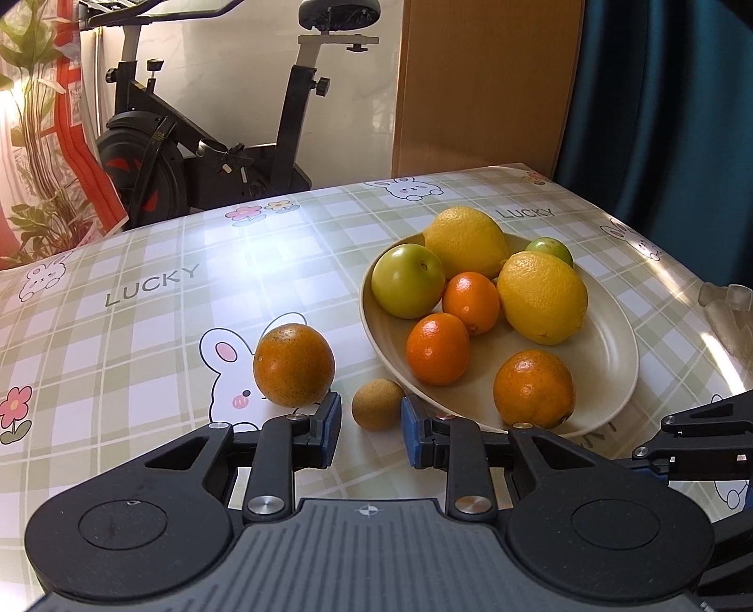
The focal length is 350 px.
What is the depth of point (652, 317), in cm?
24.8
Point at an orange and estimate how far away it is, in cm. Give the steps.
Position in the image: (437, 347)
Edge pixels: (437, 313), (437, 385)
Apparent size = 385 - 313 = 72 px
Physical size ≈ 3.8 cm
Distance = focal length × physical size / apparent size = 350 × 3.8 / 72 = 18.5 cm
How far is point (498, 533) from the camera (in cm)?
5.2
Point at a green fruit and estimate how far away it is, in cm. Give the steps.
Position in the image: (409, 275)
Edge pixels: (385, 311), (430, 251)
Apparent size = √((430 - 385)² + (311 - 251)²) = 75 px
Physical size ≈ 4.6 cm
Distance = focal length × physical size / apparent size = 350 × 4.6 / 75 = 21.5 cm
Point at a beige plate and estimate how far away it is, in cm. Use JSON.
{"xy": [600, 356], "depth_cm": 20.5}
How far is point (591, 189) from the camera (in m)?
0.517
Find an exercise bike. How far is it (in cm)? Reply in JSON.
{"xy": [160, 183], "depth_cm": 89.4}
